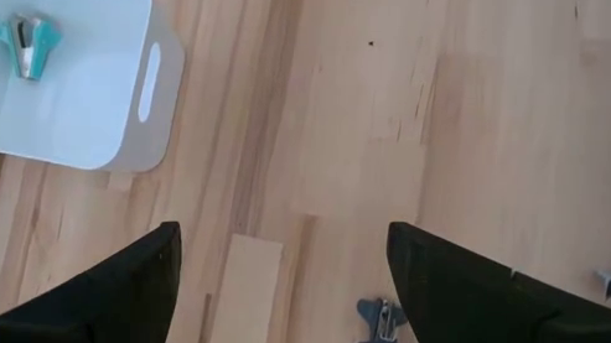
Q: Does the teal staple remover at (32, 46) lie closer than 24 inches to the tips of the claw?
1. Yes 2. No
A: 1
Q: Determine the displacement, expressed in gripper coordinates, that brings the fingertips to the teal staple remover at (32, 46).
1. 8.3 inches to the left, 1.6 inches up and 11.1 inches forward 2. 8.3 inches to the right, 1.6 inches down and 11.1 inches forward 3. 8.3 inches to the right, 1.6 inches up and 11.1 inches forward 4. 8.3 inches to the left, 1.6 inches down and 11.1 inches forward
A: 1
